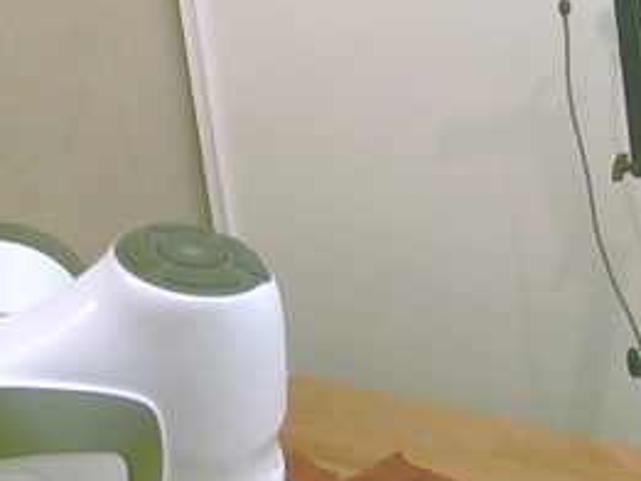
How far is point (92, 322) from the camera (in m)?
0.41
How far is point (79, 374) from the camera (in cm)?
40.4
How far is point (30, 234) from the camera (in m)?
0.51
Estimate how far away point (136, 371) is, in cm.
40.9
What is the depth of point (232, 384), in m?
0.42
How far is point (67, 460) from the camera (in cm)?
39.6
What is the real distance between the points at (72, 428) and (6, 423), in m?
0.03
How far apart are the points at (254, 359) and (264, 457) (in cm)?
6.2
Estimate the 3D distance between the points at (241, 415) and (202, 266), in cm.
7.0
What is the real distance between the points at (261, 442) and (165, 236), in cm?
10.5
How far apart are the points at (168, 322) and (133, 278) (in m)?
0.02
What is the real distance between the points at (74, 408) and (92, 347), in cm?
2.6
